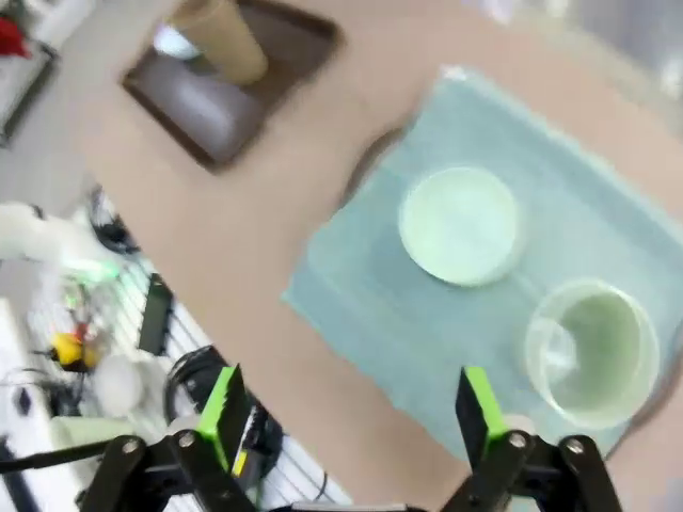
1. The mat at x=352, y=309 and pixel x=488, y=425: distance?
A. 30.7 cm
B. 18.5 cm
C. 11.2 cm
A.
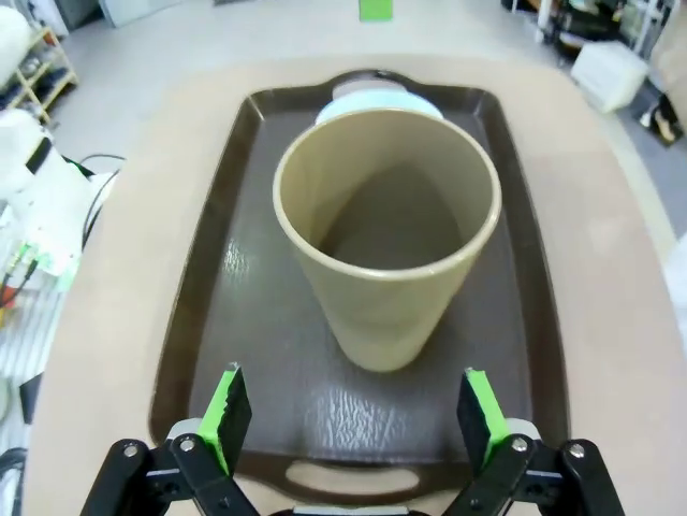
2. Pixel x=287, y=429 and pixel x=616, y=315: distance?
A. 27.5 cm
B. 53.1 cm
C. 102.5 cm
A.
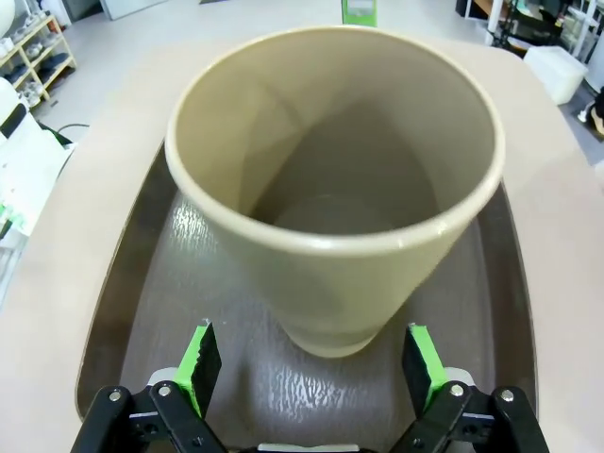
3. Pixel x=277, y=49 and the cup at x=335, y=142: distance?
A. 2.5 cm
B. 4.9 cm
B.
